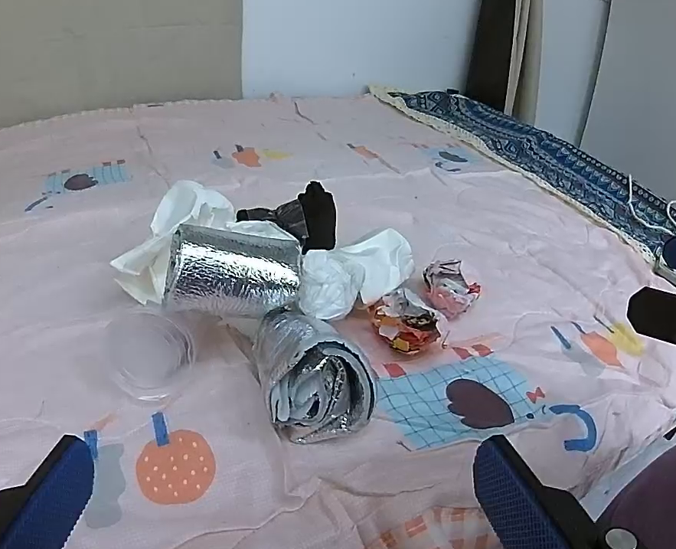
How long would a straight line from the surface at (x=400, y=116) to the surface at (x=215, y=328) be? Give it in inches. About 30.9 inches
What depth does the camera see the surface at (x=289, y=80) at? Give it in inches. About 41.0 inches
Which is farther from the spot the photo was taken from, the surface at (x=400, y=116) or the surface at (x=468, y=468)? The surface at (x=400, y=116)
Depth of the surface at (x=99, y=506) from the viewer? Give it in inches. About 7.8 inches
the camera and the surface at (x=415, y=390) more than 7 inches apart? Yes
Please tell me the depth of the surface at (x=215, y=328) as seen from the camera. Give it in inches. About 13.2 inches
Where along the depth axis is the surface at (x=361, y=319), counting from the camera? Give it in inches. About 14.4 inches
How far is the surface at (x=361, y=319) to the surface at (x=415, y=390)? Give it in inches. About 3.1 inches
